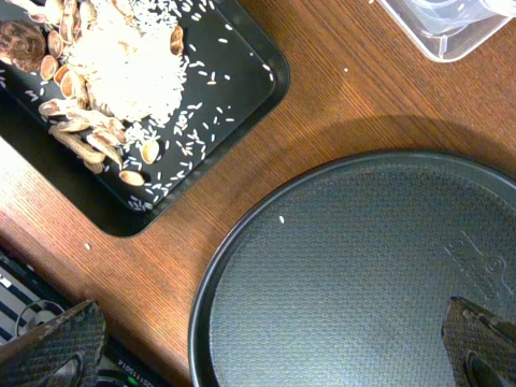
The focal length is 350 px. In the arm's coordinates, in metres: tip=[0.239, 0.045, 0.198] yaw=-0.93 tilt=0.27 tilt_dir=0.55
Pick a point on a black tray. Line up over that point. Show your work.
Black tray: pixel (399, 230)
Going straight down, the gripper lands at: (270, 186)
Error right in the picture ≈ 0.116 m
Error up in the picture ≈ -0.038 m
Picture right, in the arm's axes = (cos(yaw), sin(yaw)) = (cos(-0.93), sin(-0.93)) = (0.598, -0.802)
Picture up, in the arm's axes = (-sin(yaw), cos(yaw)) = (0.802, 0.598)
Move = error right · picture right + error up · picture up = 0.116 · (0.598, -0.802) + (-0.038) · (0.802, 0.598) = (0.039, -0.116) m
Target = tip + move = (0.239, 0.045) + (0.039, -0.116) = (0.278, -0.071) m
Length of the move = √(0.039² + (-0.116)²) = 0.122 m
Lined up already (within 0.02 m)? 0.122 ≥ 0.02, so no
